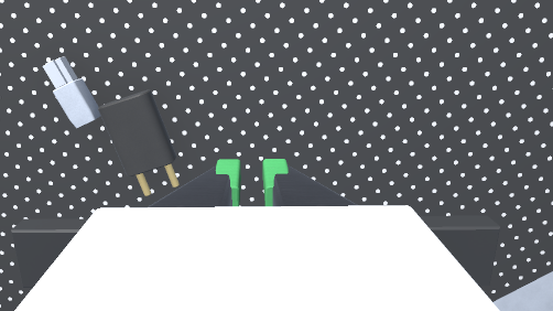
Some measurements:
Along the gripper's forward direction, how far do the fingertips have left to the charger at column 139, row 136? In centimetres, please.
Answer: 6.7 cm.
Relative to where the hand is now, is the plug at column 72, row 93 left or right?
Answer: Left.
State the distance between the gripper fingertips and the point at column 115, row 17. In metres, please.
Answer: 0.130 m.
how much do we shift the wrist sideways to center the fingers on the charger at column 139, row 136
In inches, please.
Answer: Left 2.6 in.
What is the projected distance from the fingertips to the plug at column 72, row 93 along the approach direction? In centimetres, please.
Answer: 6.9 cm.
